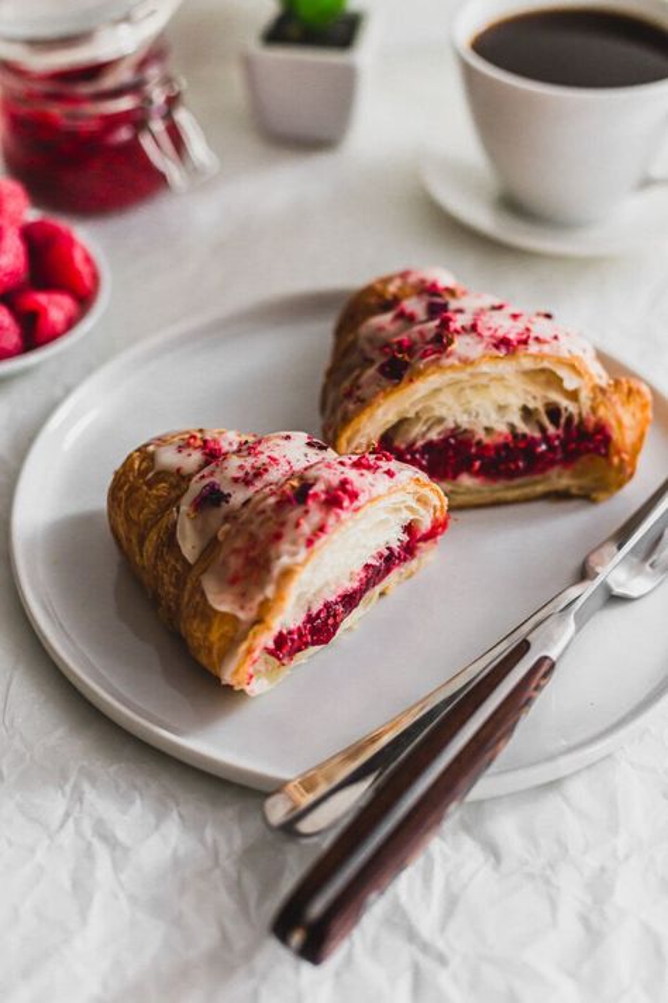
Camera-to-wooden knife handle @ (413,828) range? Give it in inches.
About 16.0 in.

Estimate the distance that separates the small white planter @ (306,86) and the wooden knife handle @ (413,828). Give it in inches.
Looks like 14.7 in.

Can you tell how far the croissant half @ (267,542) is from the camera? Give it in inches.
18.0 in.

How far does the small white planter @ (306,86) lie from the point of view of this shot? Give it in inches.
27.4 in from the camera.

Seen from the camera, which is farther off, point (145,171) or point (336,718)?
Point (145,171) is further.

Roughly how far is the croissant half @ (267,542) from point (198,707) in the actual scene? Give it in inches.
I'd say 1.9 in.

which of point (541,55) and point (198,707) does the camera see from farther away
Point (541,55), I'd say.

